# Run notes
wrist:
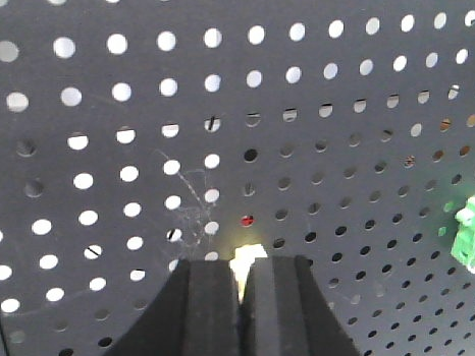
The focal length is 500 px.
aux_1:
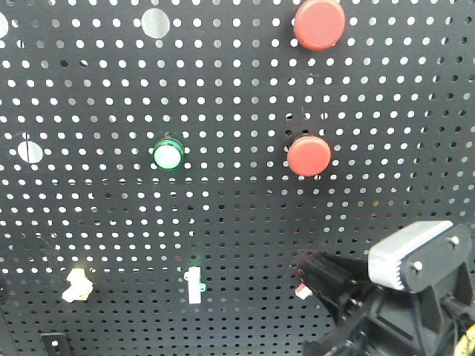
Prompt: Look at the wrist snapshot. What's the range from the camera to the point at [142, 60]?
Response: 16.3 cm.

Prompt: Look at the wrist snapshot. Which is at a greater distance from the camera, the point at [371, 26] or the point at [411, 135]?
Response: The point at [411, 135].

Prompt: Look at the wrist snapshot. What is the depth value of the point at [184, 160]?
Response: 18.5 cm.

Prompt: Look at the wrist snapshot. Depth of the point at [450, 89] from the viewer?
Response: 21.4 cm.

